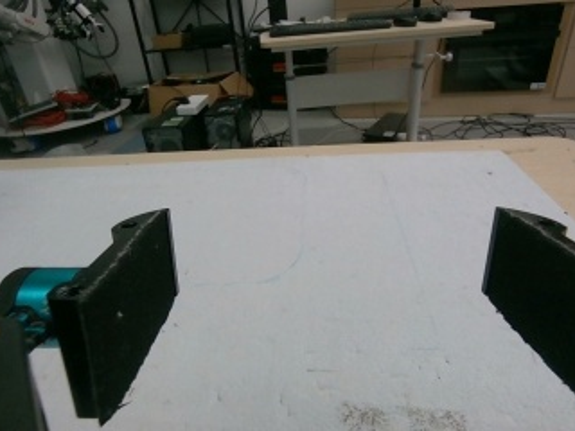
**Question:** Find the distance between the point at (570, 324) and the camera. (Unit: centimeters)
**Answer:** 7.5 centimeters

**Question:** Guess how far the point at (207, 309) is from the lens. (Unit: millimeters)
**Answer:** 227 millimeters

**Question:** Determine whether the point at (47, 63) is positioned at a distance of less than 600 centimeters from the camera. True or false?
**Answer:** True

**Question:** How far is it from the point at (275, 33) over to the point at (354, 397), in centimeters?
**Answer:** 148.8 centimeters

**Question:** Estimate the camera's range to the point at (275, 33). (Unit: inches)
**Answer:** 57.1 inches

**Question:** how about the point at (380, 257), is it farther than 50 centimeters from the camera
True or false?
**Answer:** False

